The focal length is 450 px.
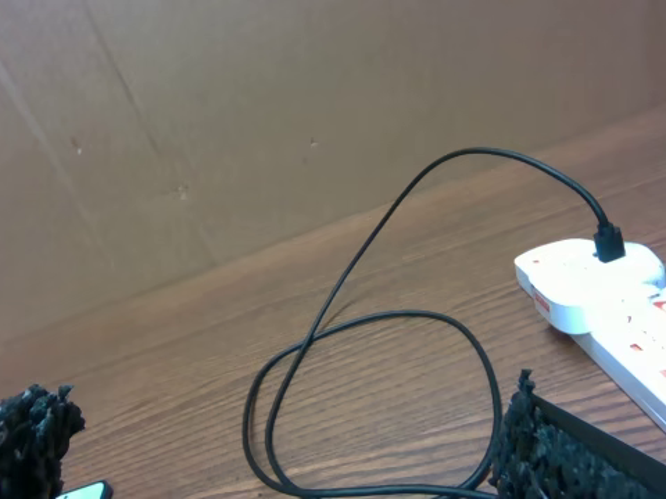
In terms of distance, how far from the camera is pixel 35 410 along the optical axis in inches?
3.08

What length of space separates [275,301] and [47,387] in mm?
297

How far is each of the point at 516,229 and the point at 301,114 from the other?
0.290 metres

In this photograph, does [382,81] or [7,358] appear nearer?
[382,81]

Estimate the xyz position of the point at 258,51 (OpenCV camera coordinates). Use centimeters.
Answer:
(-9.1, -24.0, 53.8)

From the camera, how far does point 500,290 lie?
400 millimetres

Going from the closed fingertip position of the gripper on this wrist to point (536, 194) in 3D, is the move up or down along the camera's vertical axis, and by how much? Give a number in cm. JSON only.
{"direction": "up", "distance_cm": 9.5}

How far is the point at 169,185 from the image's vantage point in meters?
0.596

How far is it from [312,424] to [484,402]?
12.1cm

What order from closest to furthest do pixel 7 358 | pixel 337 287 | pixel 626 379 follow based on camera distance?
pixel 626 379 < pixel 337 287 < pixel 7 358

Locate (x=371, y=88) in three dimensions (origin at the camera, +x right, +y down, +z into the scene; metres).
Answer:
(0.046, -0.202, 0.569)

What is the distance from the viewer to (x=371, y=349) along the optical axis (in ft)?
1.265

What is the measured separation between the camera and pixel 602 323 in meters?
0.292

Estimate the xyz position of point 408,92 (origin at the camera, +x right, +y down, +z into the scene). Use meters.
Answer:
(0.093, -0.198, 0.576)

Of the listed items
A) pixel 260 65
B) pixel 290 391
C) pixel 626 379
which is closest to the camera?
pixel 626 379

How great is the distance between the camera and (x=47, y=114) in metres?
0.541

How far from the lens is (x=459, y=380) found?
12.99 inches

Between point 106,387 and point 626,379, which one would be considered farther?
point 106,387

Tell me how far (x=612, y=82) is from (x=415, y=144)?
252mm

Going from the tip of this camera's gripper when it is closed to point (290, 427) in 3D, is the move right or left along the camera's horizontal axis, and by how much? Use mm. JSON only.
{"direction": "left", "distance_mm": 23}

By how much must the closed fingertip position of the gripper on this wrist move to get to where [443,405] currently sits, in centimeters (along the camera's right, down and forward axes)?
(8.4, 7.2, 22.1)

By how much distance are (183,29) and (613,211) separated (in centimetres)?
49.9

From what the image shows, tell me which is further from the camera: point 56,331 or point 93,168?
point 56,331

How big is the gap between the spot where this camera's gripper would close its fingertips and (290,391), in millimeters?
291

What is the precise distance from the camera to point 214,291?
57.9 centimetres

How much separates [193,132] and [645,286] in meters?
0.496

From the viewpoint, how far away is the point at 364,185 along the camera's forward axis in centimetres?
62.2
